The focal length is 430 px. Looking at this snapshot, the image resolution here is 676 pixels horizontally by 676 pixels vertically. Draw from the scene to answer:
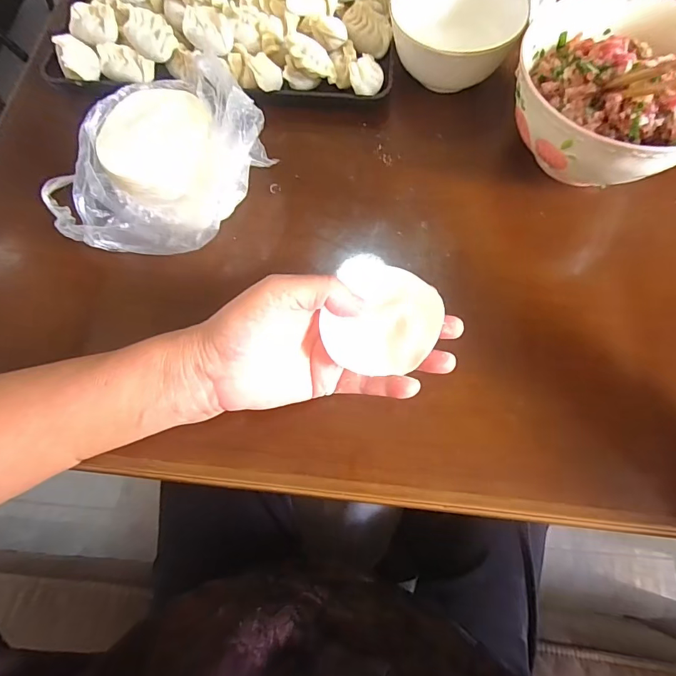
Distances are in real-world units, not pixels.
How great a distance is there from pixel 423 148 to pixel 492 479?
0.918 feet

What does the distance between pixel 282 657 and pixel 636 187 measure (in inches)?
17.23

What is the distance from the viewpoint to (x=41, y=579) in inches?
23.09

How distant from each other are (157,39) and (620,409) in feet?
1.58

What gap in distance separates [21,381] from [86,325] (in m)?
0.22

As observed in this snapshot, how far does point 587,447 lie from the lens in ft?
0.93

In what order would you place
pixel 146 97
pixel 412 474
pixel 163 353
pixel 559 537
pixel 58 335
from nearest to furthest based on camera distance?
pixel 163 353 → pixel 412 474 → pixel 146 97 → pixel 58 335 → pixel 559 537

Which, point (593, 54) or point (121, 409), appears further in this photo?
point (593, 54)

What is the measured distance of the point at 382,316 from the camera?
10.74 inches

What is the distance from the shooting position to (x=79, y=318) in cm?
44.2

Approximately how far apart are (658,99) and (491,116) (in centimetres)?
13.8

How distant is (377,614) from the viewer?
329 millimetres

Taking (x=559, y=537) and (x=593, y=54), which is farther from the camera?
(x=559, y=537)

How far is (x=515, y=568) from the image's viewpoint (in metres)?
0.47

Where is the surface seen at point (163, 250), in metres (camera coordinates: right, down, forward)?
(-0.137, -0.069, 0.334)

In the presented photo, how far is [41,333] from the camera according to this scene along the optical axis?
418 millimetres

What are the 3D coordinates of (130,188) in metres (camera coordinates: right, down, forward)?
(-0.149, -0.108, 0.306)

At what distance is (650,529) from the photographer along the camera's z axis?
0.872 feet

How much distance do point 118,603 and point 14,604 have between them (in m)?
0.12

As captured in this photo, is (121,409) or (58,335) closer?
(121,409)

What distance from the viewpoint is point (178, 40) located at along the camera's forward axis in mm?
382

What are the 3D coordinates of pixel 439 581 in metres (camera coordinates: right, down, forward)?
(0.113, 0.274, 0.478)

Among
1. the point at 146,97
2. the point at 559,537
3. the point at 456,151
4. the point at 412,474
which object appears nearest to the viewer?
the point at 412,474
